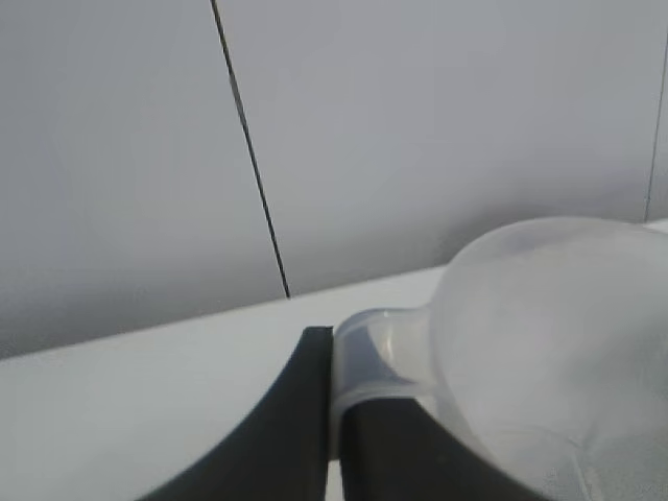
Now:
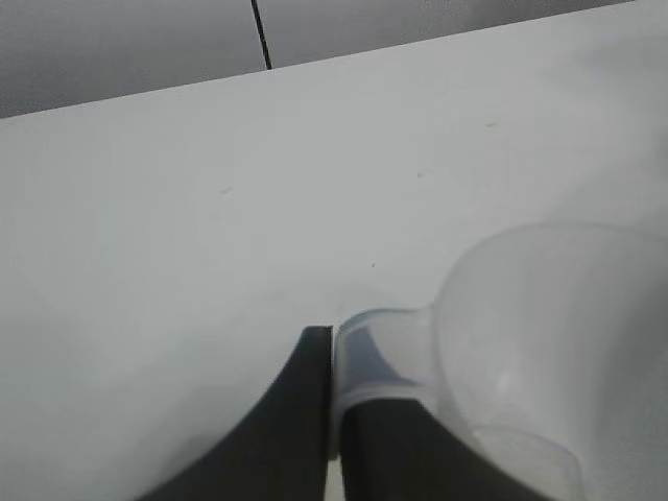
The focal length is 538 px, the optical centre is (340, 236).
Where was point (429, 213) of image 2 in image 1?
hidden
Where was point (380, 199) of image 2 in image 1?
hidden
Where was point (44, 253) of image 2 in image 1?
[140, 470]
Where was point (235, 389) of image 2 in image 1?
out of view
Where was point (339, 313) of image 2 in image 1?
out of view
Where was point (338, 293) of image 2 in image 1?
out of view
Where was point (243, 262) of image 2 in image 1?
hidden
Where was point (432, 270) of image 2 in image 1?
hidden
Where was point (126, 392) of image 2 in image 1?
out of view
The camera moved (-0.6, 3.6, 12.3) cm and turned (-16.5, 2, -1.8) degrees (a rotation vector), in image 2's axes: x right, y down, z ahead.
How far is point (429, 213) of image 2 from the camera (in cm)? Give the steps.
Match in image 1: hidden, so can't triangulate
Depth by eye ≈ 24.9 cm
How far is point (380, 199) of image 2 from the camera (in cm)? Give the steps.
Match in image 1: hidden, so can't triangulate
Depth by eye ≈ 26.0 cm
